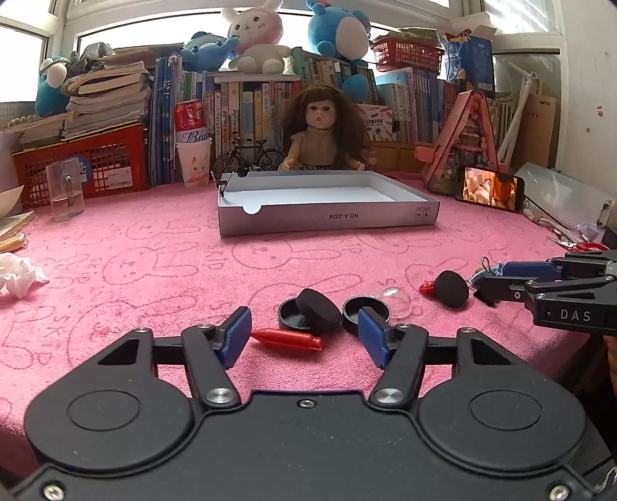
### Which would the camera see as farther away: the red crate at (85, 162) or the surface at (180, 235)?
the red crate at (85, 162)

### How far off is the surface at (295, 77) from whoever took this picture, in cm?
59.5 centimetres

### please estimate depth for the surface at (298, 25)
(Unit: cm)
67.5 centimetres

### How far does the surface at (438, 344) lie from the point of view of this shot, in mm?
90 millimetres

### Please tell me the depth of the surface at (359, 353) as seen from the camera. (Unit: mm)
167 millimetres

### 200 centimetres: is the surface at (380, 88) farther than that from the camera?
no

